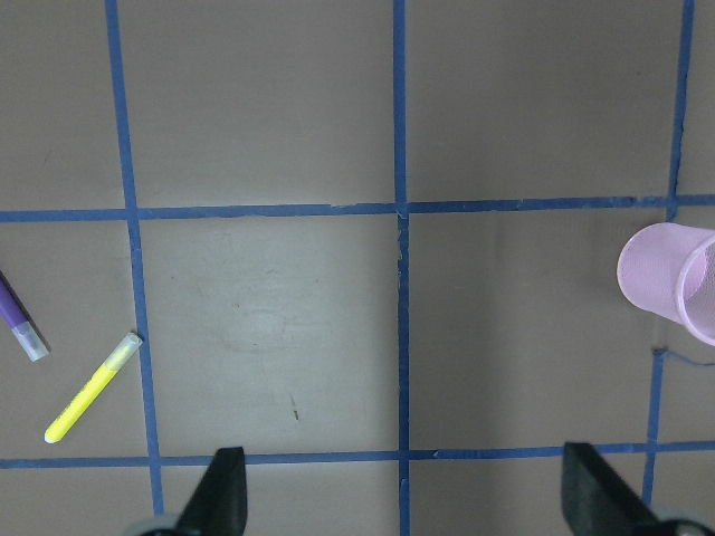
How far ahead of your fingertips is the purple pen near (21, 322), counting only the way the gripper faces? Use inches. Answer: Looks like 12 inches.
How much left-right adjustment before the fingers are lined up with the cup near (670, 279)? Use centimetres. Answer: Estimate: 22 centimetres right.
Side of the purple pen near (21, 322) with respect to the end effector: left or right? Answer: Hmm, left.
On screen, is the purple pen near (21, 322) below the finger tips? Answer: No.
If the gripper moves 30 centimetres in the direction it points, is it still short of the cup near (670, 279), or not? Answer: No.
